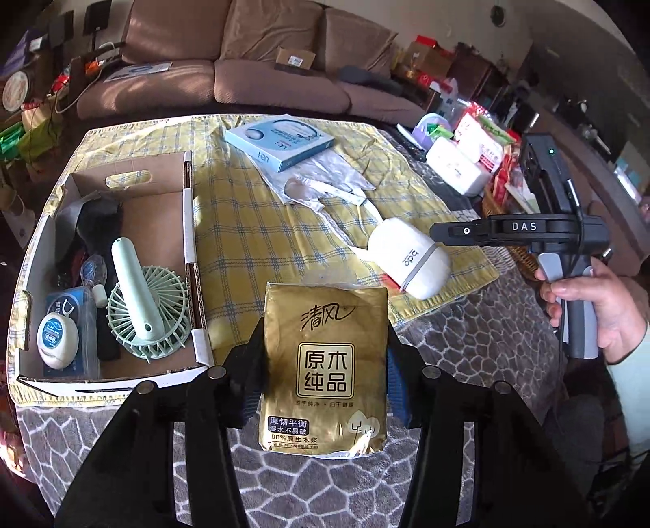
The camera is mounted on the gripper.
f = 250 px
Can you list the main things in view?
There is a gold packet, an open cardboard box with a green brush and other items, a blue and white box, a white rounded device, a yellow checked cloth, a brown sofa and a hand holding a gripper device.

what is distance of the point at (325, 366) to the camera
0.091 m

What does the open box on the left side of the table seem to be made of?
It seems to be made of cardboard.

I'd like to know the distance between the point at (325, 366) and the point at (513, 334).
0.418 m

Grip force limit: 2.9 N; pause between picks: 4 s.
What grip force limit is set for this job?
2.9 N

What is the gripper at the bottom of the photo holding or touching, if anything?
It is holding a gold packet with Chinese writing on it between its black jaws.

